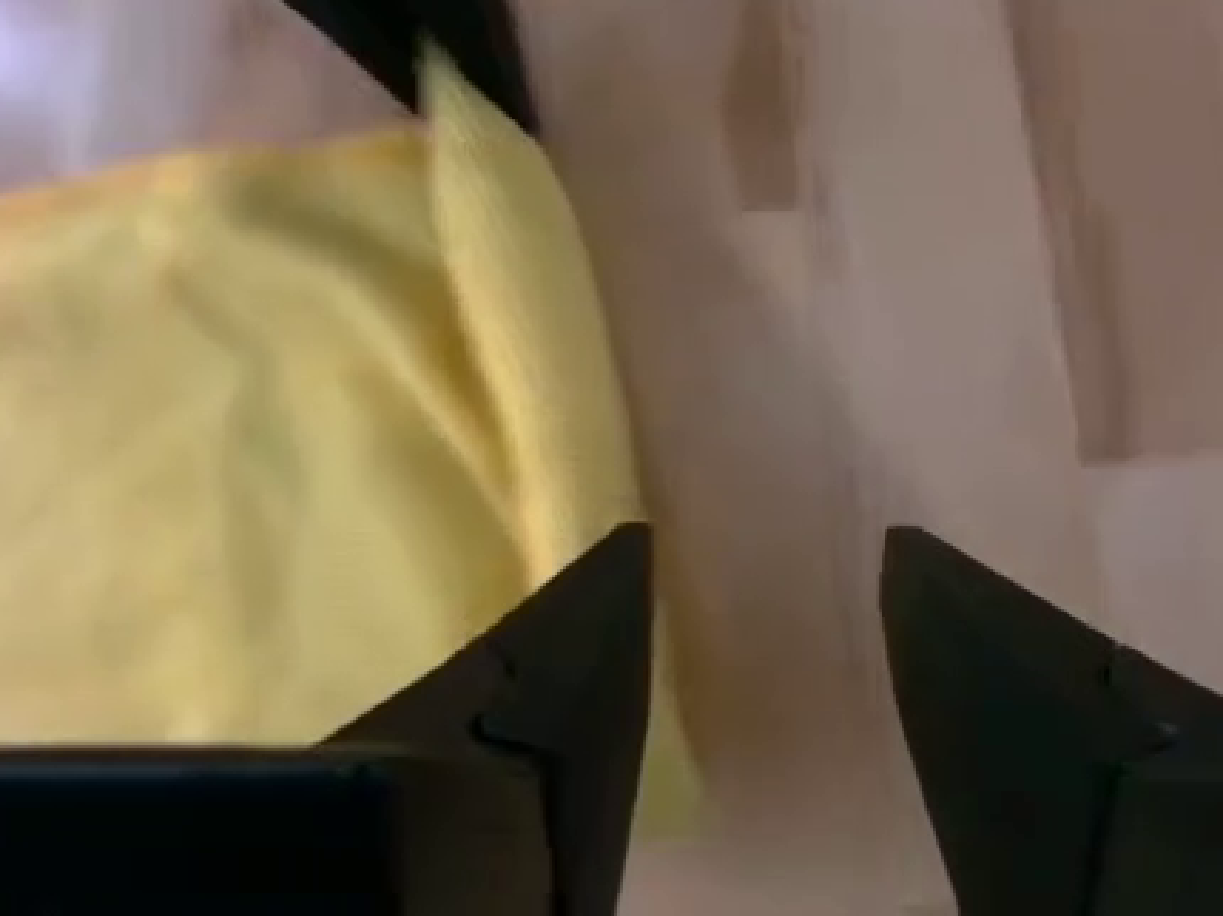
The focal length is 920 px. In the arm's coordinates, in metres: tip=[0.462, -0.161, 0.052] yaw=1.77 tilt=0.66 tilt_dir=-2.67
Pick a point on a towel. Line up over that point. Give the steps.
Towel: pixel (129, 433)
Going straight down, the gripper lands at: (829, 608)
Gap right in the image ≈ -0.152 m
Gap up in the image ≈ 0.040 m
Image right, in the arm's axes = (cos(yaw), sin(yaw)) = (cos(1.77), sin(1.77)) = (-0.198, 0.980)
Image up, in the arm's axes = (-sin(yaw), cos(yaw)) = (-0.980, -0.198)
Move = gap right × image right + gap up × image up = -0.152 × (-0.198, 0.980) + 0.040 × (-0.980, -0.198) = (-0.009, -0.157) m
Target = tip + move = (0.462, -0.161) + (-0.009, -0.157) = (0.453, -0.318) m
Distance to move = √((-0.009)² + (-0.157)²) = 0.157 m
Already lined up (within 0.02 m)? 0.157 ≥ 0.02, so no
